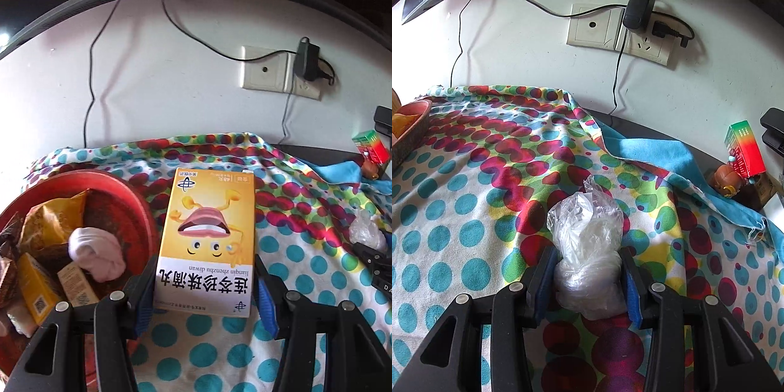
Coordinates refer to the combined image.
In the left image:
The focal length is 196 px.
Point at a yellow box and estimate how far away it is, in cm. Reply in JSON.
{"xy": [206, 243], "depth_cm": 9.6}
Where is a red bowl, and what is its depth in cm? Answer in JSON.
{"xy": [132, 192], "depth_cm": 22.7}
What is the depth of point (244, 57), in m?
0.262
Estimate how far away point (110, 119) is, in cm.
33.8
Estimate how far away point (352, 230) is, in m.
0.210
